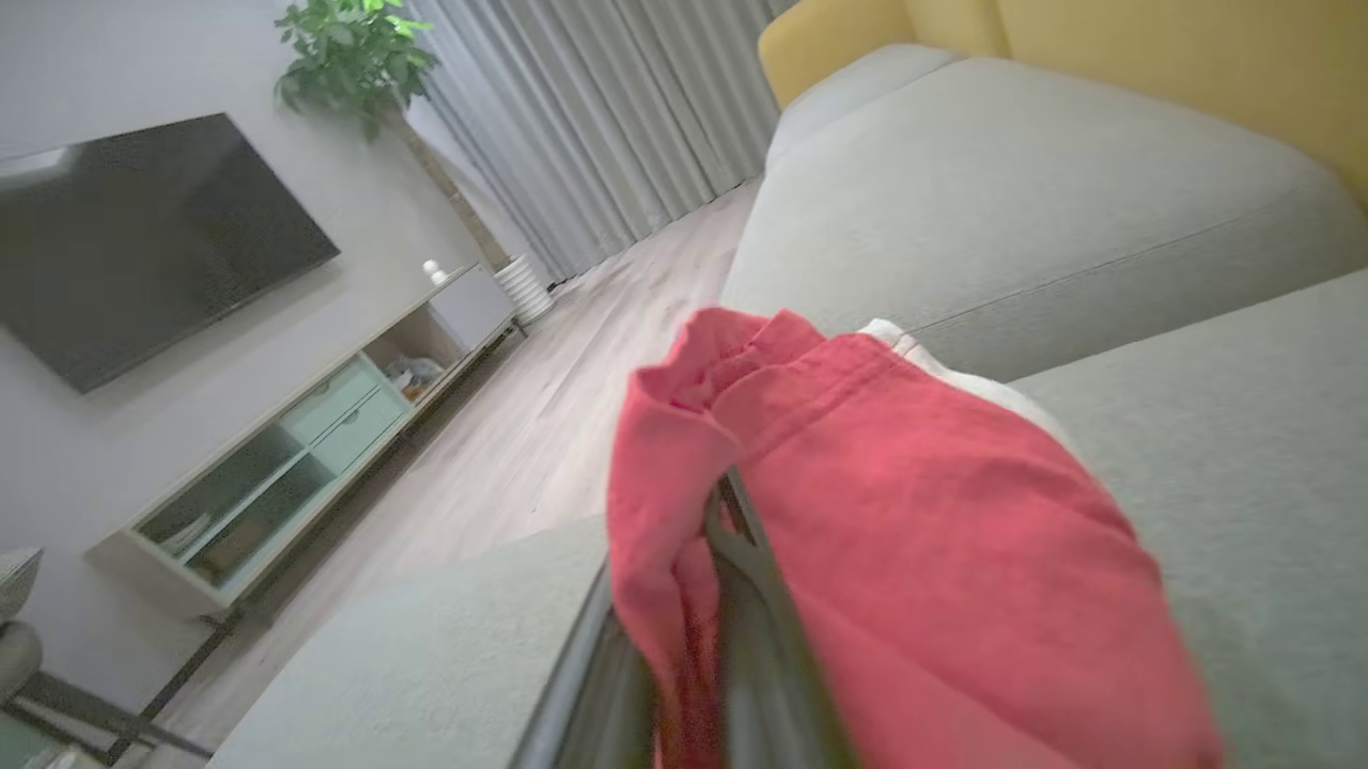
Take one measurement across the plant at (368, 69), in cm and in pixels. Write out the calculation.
Actual size ≈ 65.8 cm
Endpoints: (288, 69), (430, 69)
Size in pixels = 430 - 288 = 142 px
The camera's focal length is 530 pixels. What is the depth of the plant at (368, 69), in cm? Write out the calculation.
Depth = focal length * actual size / size in pixels = 530 * 65.8 / 142 = 245.6 cm
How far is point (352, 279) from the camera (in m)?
2.528
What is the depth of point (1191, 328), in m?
0.262
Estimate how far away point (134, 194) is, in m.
1.766
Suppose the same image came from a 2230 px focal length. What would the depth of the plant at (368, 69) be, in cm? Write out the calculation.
Depth = focal length * actual size / size in pixels = 2230 * 65.8 / 142 = 1033.3 cm
